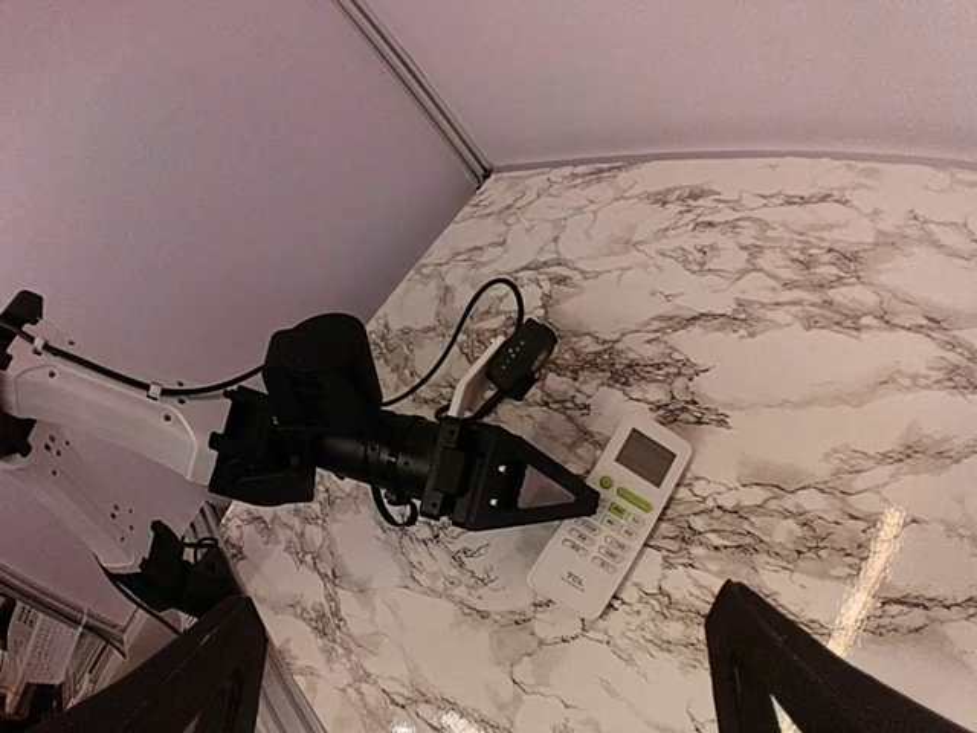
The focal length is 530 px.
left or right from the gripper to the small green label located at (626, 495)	Right
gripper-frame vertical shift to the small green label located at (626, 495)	Down: 0.139 m
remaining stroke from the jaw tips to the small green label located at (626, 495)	0.196 m
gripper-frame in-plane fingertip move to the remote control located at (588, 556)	Right: 0.070 m; down: 0.164 m
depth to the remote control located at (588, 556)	0.317 m
